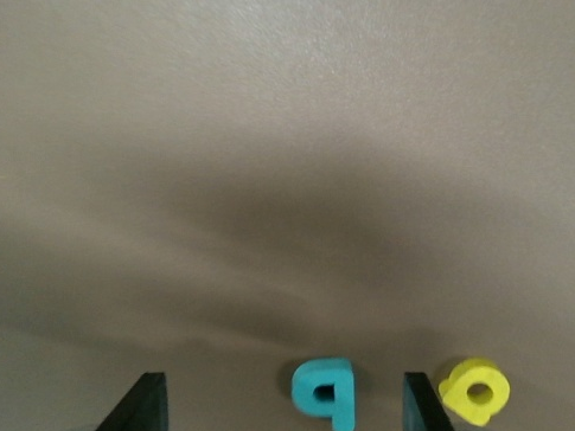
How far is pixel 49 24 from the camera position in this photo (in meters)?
0.162

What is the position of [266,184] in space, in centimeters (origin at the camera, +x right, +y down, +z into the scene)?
(-0.8, -1.2, 17.3)

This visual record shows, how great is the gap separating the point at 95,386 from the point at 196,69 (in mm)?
136

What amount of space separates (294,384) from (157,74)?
130 mm

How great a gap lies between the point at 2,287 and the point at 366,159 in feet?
0.494

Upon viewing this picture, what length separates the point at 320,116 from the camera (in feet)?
0.546

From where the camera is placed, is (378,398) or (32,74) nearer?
(32,74)

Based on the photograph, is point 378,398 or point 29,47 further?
point 378,398

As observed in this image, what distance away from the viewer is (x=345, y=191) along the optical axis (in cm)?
17.3

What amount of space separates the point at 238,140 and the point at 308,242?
4.7cm

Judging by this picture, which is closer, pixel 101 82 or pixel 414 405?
pixel 414 405

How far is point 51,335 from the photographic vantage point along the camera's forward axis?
191mm

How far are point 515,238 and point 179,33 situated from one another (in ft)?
0.481

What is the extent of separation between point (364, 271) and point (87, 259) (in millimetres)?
108

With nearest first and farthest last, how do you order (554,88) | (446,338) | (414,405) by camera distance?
(414,405)
(554,88)
(446,338)

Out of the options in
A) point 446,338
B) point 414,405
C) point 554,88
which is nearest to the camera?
point 414,405

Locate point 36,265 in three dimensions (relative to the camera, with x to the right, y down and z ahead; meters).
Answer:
(-0.098, 0.020, 0.184)

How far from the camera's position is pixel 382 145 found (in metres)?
0.168

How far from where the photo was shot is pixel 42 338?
0.627ft

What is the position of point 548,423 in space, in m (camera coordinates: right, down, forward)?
(0.115, 0.092, 0.194)

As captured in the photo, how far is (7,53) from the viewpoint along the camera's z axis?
0.542 ft

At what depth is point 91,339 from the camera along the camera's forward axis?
0.191 meters

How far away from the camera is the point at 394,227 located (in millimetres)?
176
